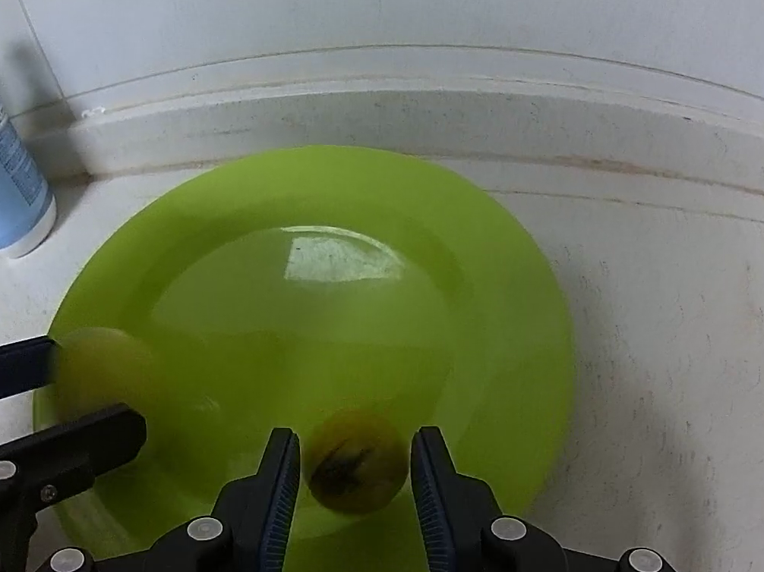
Does the small yellow-green fruit located at <354, 462> have a width smaller than 4 cm? Write 1 for yes and 0 for no. -> 1
Toward the small yellow-green fruit located at <354, 462> in the image: is the green plate located at <295, 287> moved up or down? -> Down
What is the depth of the green plate located at <295, 287> relative to the small yellow-green fruit located at <354, 462>, as seen from the camera: closer or farther? -> Farther
